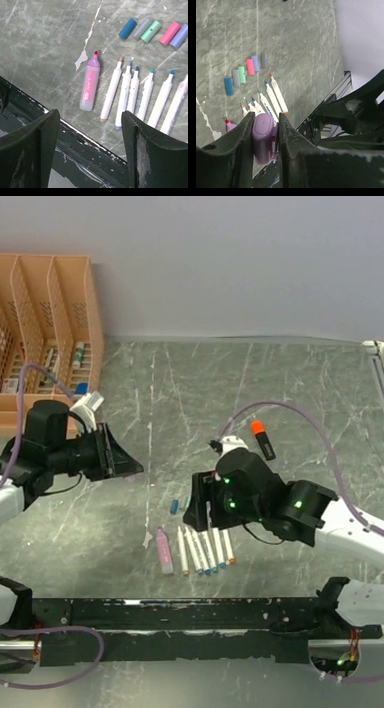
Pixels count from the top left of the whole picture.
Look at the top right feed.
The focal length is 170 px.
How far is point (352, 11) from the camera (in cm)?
64.9
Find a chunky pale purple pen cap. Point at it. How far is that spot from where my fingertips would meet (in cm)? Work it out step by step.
Where the fingertips would meet: at (268, 114), depth ≈ 14.9 cm
Chunky pale purple pen cap: at (263, 137), depth ≈ 11.3 cm
Ahead = object depth - fingertip depth = 11.3 - 14.9 = -3.6 cm
Right of the fingertips ≈ -0.2 cm
Down from the fingertips ≈ 1.1 cm
Distance = √(ahead² + right² + down²) = √((-3.6)² + (-0.2)² + 1.1²) = 3.8 cm
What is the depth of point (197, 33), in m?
0.256
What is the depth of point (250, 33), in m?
0.331
